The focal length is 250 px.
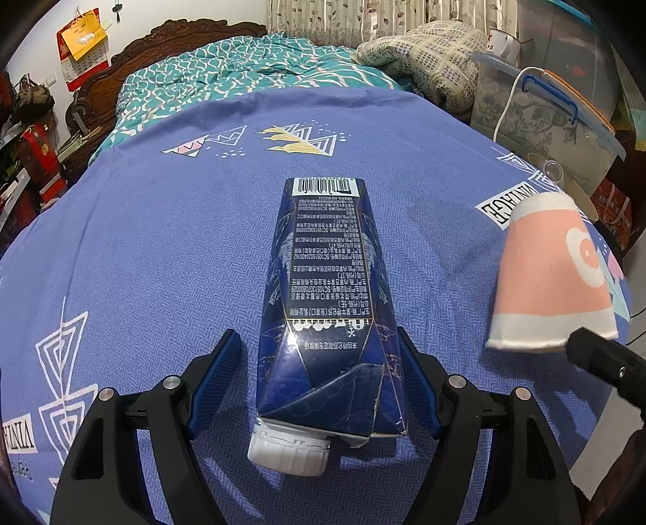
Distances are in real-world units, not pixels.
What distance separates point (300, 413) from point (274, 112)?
46.7cm

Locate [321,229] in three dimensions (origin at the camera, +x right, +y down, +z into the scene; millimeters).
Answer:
(2, -18, 103)

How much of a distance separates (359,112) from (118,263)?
43.0 centimetres

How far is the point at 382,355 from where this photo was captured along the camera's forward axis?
0.075 m

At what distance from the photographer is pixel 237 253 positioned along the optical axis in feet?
0.536

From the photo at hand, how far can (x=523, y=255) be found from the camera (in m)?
0.098

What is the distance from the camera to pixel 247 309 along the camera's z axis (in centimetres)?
13.7

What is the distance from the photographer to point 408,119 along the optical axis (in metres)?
0.356

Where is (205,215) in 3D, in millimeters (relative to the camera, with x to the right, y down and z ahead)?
(-94, -47, 193)

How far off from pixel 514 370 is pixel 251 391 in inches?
6.02

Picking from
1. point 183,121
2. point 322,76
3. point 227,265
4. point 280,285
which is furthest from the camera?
point 322,76

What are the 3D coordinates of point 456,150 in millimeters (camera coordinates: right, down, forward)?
(198, -171, 280)

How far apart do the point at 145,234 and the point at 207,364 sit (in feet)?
0.540

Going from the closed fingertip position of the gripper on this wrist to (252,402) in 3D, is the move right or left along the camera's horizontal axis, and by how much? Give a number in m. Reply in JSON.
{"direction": "left", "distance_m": 0.031}

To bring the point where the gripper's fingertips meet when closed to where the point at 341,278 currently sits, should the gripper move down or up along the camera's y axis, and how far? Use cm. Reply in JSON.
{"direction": "up", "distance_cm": 3.2}

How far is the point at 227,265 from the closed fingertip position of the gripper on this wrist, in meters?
0.075

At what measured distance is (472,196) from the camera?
8.16 inches

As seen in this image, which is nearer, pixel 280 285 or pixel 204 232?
pixel 280 285

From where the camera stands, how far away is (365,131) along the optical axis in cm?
30.5

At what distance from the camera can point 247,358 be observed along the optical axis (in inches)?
4.69

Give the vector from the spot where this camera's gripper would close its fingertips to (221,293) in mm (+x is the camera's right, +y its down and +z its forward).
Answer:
(-58, -21, 13)

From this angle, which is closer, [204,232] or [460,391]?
[460,391]

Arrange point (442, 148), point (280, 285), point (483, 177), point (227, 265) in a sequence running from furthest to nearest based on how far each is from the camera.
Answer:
1. point (442, 148)
2. point (483, 177)
3. point (227, 265)
4. point (280, 285)

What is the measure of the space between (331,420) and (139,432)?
11.2cm

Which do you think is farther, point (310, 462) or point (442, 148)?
point (442, 148)

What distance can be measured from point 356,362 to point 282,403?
27 mm

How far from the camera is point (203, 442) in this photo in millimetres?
91
